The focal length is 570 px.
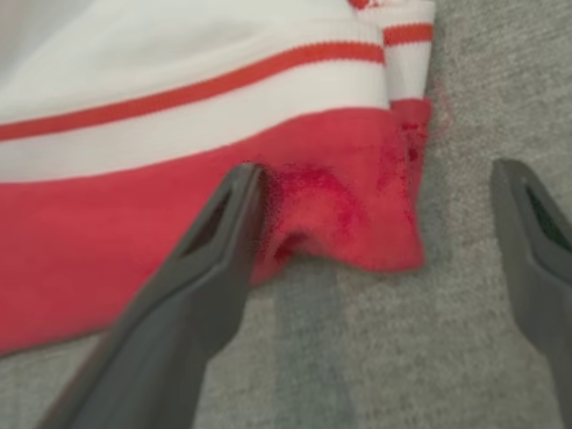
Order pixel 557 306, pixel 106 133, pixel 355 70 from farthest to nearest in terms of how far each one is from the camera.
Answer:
pixel 106 133 → pixel 355 70 → pixel 557 306

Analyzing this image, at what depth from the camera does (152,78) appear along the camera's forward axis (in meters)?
0.119

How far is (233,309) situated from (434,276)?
3.4 cm

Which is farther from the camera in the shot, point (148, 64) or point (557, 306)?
point (148, 64)

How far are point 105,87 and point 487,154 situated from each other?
7.9 cm

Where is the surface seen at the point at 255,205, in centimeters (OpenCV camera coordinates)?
(-0.5, -0.2, 9.8)

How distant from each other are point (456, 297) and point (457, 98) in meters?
0.036

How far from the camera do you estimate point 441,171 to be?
10.1 cm

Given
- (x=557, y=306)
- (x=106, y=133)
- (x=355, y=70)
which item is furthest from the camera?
(x=106, y=133)

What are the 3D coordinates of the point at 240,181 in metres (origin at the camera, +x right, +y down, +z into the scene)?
(-0.007, -0.006, 0.099)

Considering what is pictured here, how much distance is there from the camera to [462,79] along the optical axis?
10.2cm

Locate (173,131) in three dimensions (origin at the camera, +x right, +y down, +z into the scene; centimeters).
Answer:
(-2.2, -1.6, 11.6)

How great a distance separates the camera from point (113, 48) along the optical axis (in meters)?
0.126

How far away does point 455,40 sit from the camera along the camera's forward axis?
10.5 centimetres

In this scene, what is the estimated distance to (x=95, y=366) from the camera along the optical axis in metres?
0.073

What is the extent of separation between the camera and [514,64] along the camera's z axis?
9.8cm

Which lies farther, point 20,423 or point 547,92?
point 20,423

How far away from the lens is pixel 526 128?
0.095 meters

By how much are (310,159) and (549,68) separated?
45mm

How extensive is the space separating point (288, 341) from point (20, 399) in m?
0.066

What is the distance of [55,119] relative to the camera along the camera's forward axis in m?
0.127

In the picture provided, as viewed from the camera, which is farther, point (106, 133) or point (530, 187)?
point (106, 133)
